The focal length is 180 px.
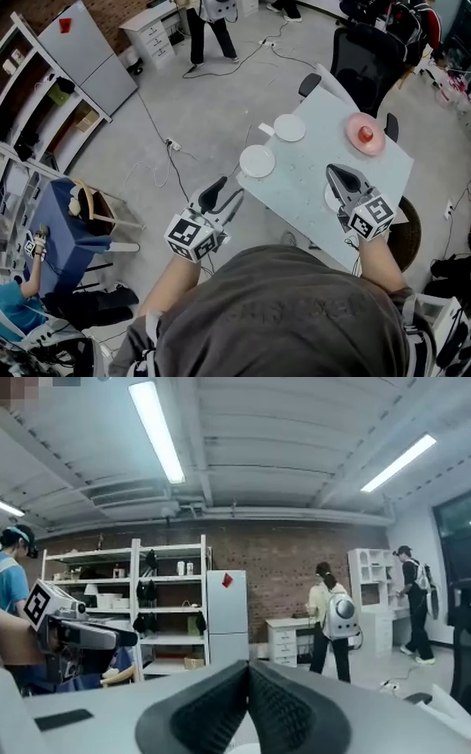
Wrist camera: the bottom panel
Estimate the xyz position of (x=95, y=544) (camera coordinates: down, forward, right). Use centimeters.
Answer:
(-43.0, 303.5, -277.9)

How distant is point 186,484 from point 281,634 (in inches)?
103.52

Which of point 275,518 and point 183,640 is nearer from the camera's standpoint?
point 183,640

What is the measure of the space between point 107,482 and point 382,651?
4.90 metres

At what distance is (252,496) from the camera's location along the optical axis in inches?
119.45

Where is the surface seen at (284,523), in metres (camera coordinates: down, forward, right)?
(-0.776, 3.156, 0.901)

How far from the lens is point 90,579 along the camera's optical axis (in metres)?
2.40

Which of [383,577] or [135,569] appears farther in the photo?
[383,577]

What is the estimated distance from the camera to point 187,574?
236.5cm

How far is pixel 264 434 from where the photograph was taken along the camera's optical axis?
68.23 inches

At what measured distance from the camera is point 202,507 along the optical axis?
2.73 metres

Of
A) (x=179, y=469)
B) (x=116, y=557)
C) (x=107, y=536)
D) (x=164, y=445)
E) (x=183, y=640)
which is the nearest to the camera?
(x=164, y=445)

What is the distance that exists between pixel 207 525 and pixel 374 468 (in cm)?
285.2

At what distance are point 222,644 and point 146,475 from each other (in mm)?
2484

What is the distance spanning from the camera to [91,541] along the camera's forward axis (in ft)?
9.98

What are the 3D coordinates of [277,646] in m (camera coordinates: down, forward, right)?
(1.125, 2.251, 0.574)

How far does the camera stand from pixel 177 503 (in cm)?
259.5

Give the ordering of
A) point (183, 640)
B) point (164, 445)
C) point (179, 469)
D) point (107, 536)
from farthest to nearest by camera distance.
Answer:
point (107, 536)
point (183, 640)
point (179, 469)
point (164, 445)

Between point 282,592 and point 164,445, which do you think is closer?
point 164,445

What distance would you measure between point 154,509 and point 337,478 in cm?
287.0

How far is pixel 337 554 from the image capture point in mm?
3092

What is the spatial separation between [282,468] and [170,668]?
10.511 ft

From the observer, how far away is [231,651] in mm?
2180
